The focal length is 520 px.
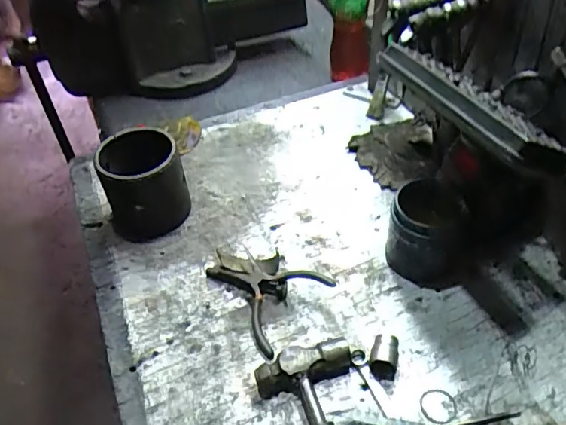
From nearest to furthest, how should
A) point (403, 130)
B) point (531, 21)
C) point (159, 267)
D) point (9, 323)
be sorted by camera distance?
point (531, 21) → point (159, 267) → point (403, 130) → point (9, 323)

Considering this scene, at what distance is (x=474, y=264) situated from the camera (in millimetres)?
651

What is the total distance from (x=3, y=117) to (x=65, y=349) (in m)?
1.11

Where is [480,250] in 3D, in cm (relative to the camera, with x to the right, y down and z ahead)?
(24.9, 4.8, 64.3)

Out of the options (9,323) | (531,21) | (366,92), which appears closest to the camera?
(531,21)

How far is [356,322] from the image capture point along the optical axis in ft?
2.04

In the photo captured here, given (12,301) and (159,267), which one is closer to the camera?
(159,267)

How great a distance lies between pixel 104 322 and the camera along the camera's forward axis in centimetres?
63.3

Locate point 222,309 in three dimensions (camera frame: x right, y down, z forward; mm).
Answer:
(-75, 121, 646)

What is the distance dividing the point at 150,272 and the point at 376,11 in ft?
2.13

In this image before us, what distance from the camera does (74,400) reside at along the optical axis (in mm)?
1431

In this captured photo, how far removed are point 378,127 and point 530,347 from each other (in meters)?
0.46

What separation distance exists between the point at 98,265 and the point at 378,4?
680 mm

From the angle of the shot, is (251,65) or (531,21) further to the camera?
(251,65)

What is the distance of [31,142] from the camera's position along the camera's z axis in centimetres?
204.6

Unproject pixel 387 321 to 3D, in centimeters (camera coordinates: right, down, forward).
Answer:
(12.6, 13.1, 61.8)

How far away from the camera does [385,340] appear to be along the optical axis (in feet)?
1.88

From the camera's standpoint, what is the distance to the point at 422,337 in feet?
1.98

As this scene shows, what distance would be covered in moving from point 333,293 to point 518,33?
0.39m

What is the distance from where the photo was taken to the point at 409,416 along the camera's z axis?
537 millimetres

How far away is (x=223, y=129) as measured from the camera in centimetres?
85.3

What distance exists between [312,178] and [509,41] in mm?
331

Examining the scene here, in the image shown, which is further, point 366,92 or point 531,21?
point 366,92
